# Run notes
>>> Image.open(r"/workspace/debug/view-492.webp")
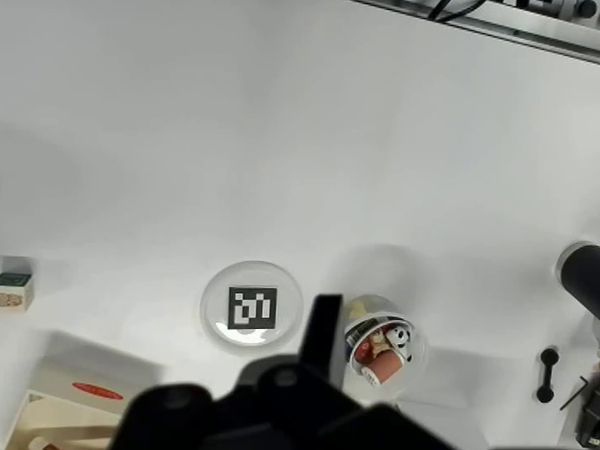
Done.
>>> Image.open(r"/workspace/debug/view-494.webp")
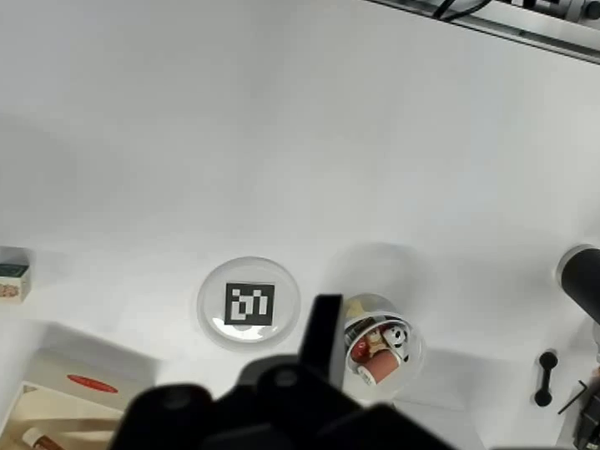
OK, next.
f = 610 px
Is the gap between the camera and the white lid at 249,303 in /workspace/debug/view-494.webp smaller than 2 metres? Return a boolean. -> True
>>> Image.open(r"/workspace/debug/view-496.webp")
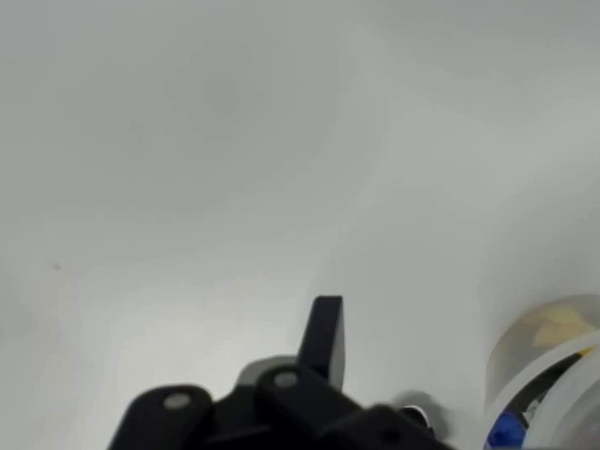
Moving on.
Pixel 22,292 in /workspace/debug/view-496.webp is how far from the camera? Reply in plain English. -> That's 0.299 metres.
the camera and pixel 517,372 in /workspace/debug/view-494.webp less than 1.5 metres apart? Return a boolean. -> True
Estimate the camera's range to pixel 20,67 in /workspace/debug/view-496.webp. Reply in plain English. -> It's about 0.276 metres away.
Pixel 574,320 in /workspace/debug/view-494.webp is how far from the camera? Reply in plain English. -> 0.783 metres from the camera.
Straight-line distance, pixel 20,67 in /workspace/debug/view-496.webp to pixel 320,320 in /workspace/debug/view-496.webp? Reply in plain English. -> Around 0.200 metres, point to point.
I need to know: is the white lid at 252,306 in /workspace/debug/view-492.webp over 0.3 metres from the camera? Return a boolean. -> True
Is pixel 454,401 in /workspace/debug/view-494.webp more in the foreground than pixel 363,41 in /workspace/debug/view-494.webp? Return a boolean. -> False
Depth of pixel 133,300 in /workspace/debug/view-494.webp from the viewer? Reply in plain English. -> Roughly 0.724 metres from the viewpoint.
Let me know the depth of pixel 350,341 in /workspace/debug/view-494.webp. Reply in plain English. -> Around 0.699 metres.
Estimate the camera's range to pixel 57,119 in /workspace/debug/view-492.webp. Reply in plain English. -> Somewhere near 0.651 metres.
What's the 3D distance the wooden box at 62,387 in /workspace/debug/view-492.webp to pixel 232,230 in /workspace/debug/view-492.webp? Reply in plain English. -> Roughly 0.246 metres in a straight line.
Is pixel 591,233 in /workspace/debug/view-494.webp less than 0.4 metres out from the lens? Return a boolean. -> False
